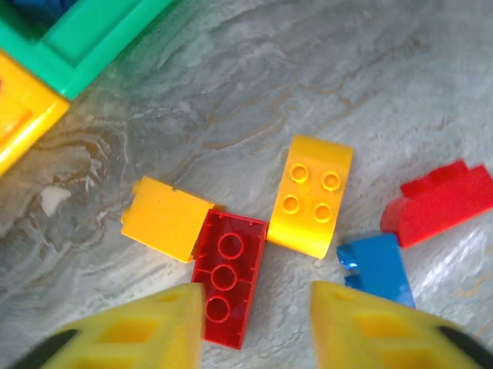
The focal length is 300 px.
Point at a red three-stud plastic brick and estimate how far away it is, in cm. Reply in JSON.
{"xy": [232, 240], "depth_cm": 15.6}
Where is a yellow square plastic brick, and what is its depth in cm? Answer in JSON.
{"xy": [316, 173], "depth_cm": 15.2}
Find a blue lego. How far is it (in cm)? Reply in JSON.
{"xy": [372, 260], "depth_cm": 14.0}
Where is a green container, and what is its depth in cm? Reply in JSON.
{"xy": [67, 54], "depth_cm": 15.7}
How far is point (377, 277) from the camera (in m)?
0.139
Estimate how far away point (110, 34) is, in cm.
16.0
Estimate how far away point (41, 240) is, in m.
0.193
